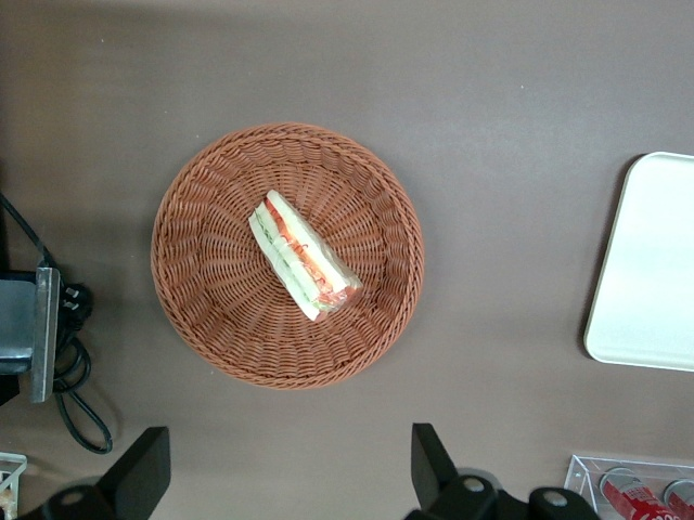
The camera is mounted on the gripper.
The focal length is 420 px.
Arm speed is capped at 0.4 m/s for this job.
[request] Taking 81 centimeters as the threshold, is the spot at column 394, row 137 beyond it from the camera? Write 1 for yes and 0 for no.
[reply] 0
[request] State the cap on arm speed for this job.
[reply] 0.4 m/s
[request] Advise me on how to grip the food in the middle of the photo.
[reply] Gently, without squashing it.
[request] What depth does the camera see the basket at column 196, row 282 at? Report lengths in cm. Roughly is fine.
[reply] roughly 49 centimeters
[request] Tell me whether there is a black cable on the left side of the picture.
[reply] Yes, there is a black cable on the left side.
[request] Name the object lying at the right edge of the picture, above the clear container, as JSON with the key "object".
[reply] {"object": "white tray"}
